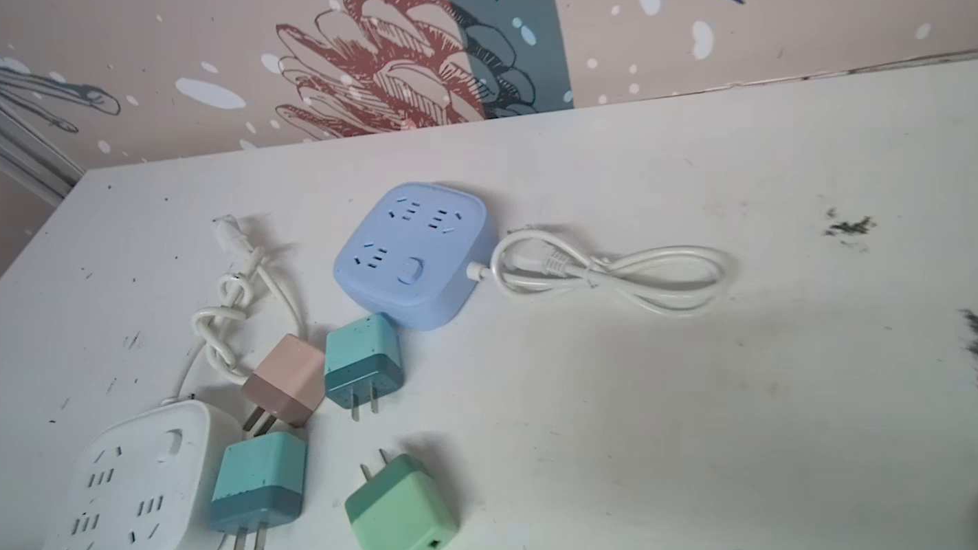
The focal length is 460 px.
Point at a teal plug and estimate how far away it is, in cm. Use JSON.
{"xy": [365, 372], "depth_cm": 28.1}
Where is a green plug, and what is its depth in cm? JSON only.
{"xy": [402, 521], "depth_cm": 23.2}
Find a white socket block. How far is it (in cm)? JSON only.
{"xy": [132, 515], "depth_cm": 26.1}
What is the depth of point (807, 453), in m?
0.231
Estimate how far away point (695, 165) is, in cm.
34.2
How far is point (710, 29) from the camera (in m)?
0.373
